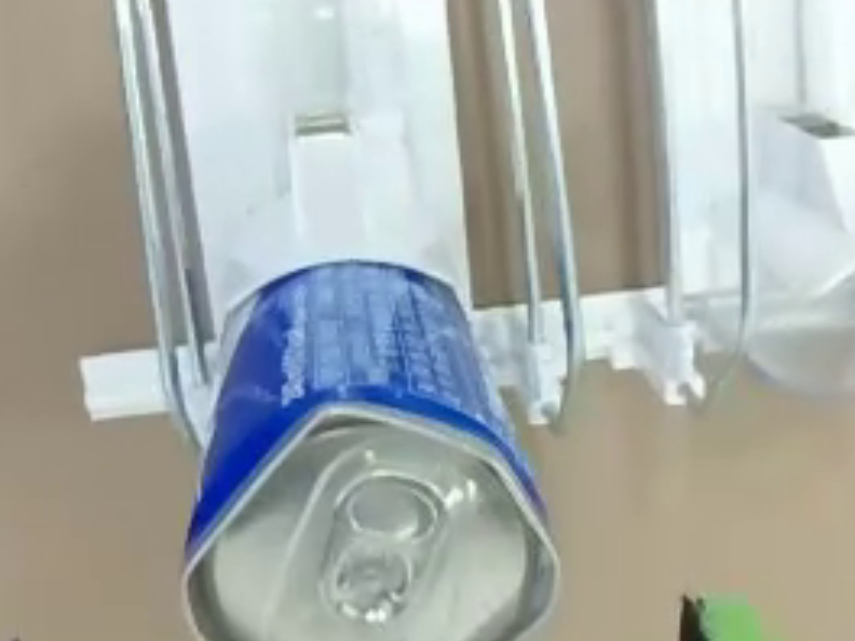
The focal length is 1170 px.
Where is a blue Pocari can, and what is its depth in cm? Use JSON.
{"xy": [367, 545], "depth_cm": 15.8}
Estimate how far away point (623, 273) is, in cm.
29.1
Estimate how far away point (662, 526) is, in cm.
31.6
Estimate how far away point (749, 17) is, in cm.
26.8
